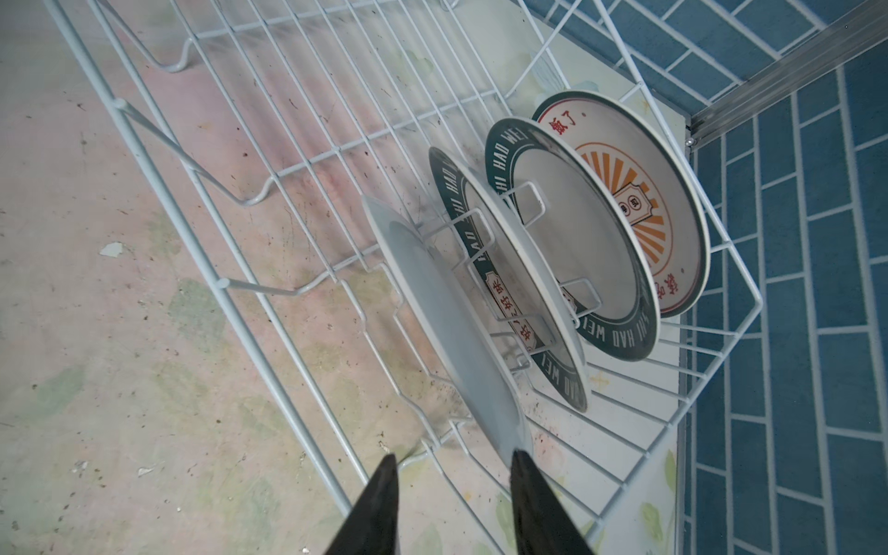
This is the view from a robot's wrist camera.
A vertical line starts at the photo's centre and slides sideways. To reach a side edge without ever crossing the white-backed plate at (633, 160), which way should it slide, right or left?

left

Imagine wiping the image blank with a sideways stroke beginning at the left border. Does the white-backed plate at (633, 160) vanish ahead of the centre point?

no

